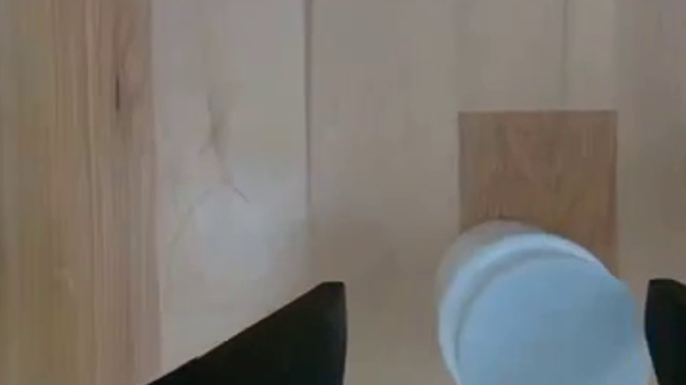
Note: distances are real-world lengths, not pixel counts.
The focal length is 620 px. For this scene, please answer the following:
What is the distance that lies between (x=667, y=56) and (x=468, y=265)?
0.095m

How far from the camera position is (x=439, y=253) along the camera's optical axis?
0.178 m

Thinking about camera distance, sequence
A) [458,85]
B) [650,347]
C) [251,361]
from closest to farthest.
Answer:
[251,361]
[650,347]
[458,85]

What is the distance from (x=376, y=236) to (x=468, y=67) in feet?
0.181

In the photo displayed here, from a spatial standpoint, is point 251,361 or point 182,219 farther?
point 182,219

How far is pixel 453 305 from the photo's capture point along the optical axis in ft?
0.403

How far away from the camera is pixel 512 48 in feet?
0.571

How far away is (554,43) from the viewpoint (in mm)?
172

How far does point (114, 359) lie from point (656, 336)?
15.3 cm

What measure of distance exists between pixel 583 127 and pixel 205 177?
0.110 meters

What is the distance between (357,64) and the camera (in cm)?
18.0

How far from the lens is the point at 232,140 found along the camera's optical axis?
18.5 centimetres

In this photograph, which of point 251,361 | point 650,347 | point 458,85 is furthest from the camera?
point 458,85

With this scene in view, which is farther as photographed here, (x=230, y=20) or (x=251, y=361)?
(x=230, y=20)

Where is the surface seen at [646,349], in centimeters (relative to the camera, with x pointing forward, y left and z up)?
(10.3, -5.4, -2.8)

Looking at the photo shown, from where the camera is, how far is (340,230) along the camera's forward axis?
182 millimetres

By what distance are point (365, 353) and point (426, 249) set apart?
35 mm

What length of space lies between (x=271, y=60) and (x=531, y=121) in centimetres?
7.7

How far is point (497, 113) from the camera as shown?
0.175m

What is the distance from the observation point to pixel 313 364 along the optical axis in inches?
3.40

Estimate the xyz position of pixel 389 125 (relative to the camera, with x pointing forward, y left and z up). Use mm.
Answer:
(179, -14, 19)

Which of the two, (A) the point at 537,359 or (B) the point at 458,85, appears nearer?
(A) the point at 537,359

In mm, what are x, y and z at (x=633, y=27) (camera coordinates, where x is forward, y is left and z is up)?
(169, -84, 48)
